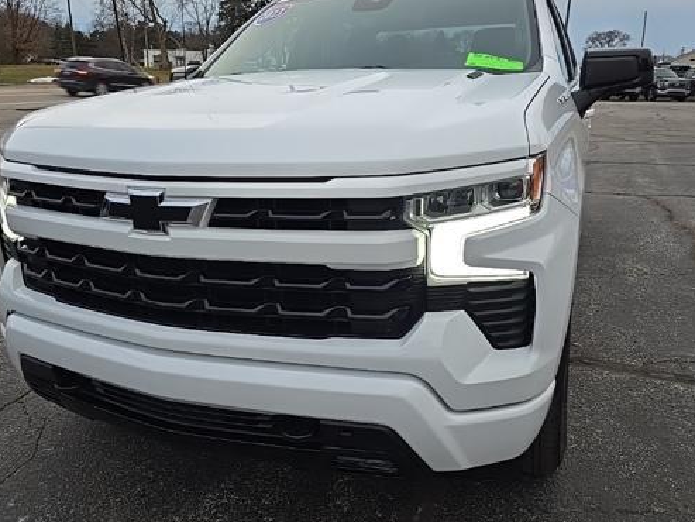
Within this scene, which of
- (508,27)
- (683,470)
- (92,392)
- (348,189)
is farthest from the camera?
(508,27)

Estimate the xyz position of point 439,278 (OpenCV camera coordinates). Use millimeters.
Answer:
(227, 43, 1643)

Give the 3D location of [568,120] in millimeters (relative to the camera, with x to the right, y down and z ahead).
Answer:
(829, -526, 2477)

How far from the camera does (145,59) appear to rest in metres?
73.9

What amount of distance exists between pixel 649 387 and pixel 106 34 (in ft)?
273

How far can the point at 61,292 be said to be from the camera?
2.09 metres

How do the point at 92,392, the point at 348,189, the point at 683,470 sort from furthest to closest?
the point at 683,470
the point at 92,392
the point at 348,189

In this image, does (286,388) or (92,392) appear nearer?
(286,388)

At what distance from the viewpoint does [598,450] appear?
264cm

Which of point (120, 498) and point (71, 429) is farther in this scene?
point (71, 429)

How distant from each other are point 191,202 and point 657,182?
897 centimetres

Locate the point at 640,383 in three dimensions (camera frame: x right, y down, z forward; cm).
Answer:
(141, 58, 322)

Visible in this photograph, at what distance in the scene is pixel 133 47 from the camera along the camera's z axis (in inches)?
2896

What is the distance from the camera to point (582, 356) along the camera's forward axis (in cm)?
353

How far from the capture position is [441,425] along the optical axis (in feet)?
5.47

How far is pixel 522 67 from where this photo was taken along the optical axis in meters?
2.66

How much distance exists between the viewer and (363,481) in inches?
96.7

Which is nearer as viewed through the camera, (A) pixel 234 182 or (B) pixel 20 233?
(A) pixel 234 182

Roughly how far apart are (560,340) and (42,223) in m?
1.56

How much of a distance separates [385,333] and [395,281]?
138 millimetres

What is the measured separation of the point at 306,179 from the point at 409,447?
726 mm

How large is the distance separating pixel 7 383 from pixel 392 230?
99.8 inches

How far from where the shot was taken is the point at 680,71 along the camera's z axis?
3825 cm
